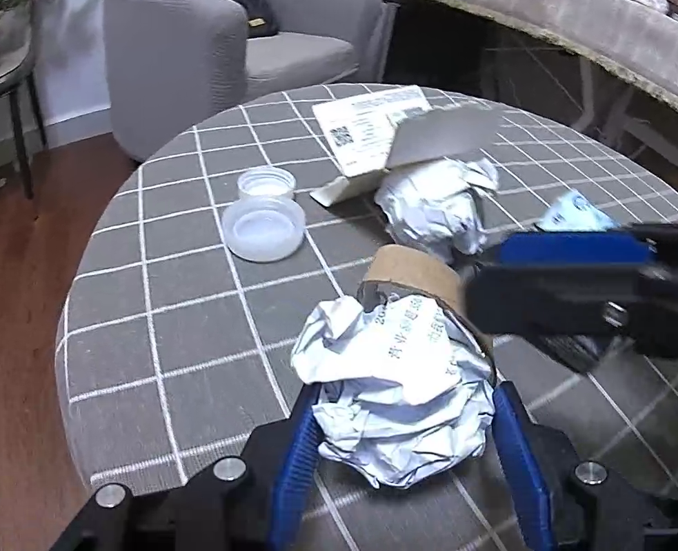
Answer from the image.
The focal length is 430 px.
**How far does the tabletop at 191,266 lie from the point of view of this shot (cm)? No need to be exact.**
About 19 centimetres

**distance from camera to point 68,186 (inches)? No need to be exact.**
About 45 inches

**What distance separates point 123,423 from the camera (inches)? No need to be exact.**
About 5 inches

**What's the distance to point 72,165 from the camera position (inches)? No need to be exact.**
About 48 inches

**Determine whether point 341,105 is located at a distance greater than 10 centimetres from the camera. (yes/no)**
Yes

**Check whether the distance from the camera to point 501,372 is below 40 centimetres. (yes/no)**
Yes

